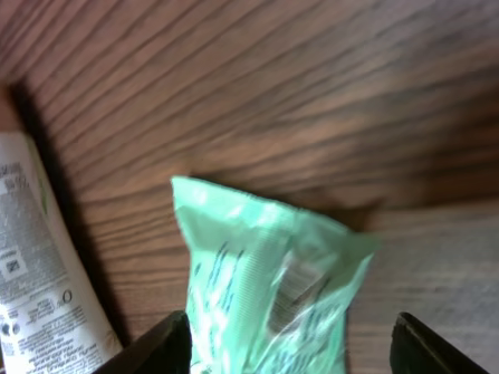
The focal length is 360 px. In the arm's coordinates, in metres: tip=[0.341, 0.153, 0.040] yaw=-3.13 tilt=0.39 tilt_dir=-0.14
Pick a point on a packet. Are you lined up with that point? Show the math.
Packet: pixel (281, 261)
Spot straight below the gripper: (324, 272)
Error right in the image ≈ -0.015 m
Error up in the image ≈ 0.002 m
Image right, in the arm's axes = (cos(yaw), sin(yaw)) = (cos(-3.13), sin(-3.13)) = (-1.000, -0.012)
Image up, in the arm's axes = (-sin(yaw), cos(yaw)) = (0.012, -1.000)
Move = error right × image right + error up × image up = -0.015 × (-1.000, -0.012) + 0.002 × (0.012, -1.000) = (0.015, -0.002) m
New position = tip + move = (0.341, 0.153) + (0.015, -0.002) = (0.356, 0.151) m
Distance to move = √(0.015² + (-0.002)²) = 0.015 m
Lined up (within 0.02 m)? 0.015 < 0.02, so yes
